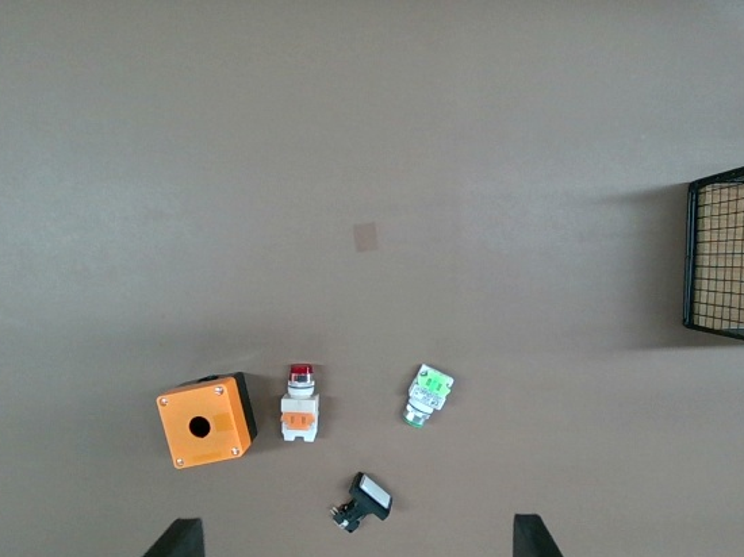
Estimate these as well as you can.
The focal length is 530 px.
(1) Do I correct left or right to get aligned with the red button near (298, 403)?
A: left
B: right
Solution: A
(2) Distance from the jaw tips to the red button near (298, 403) along the approach axis?
A: 388 mm
B: 1715 mm
C: 815 mm
D: 184 mm
Solution: A
